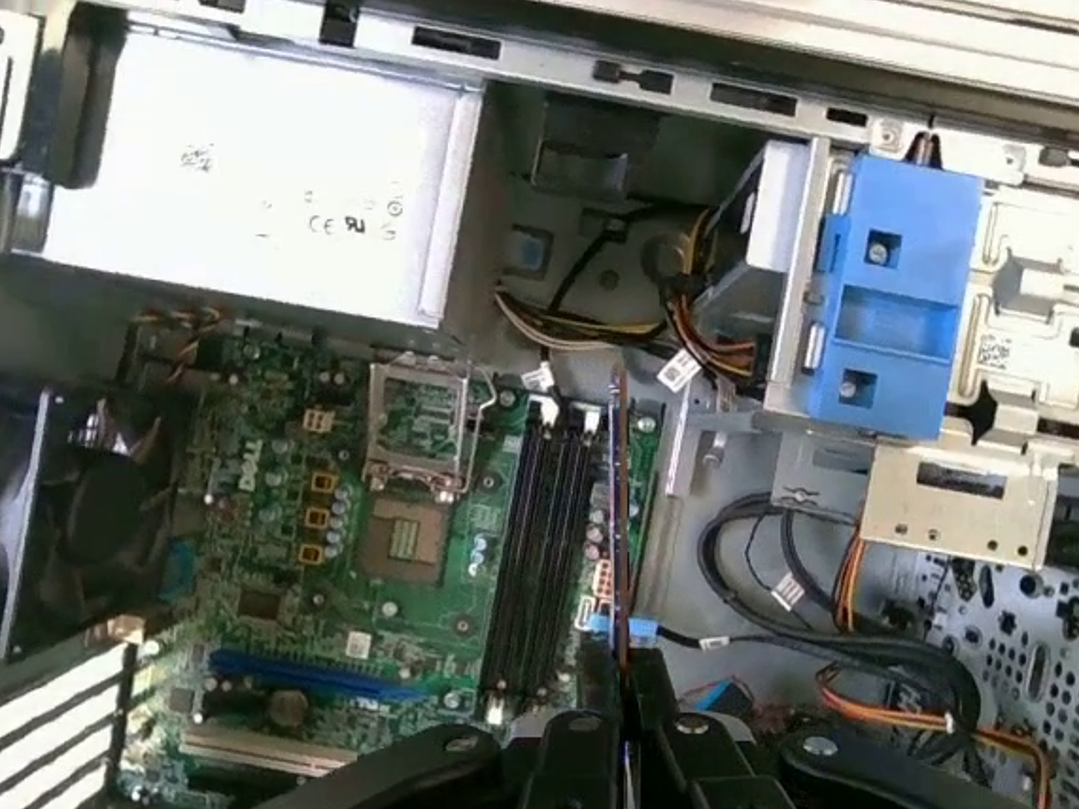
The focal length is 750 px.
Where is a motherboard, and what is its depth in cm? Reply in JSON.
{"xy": [390, 568], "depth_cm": 37.7}
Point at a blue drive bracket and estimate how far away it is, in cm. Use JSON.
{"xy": [894, 259], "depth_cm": 22.7}
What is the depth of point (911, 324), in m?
0.230
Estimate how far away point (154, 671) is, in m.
0.379
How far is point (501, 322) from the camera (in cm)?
38.6
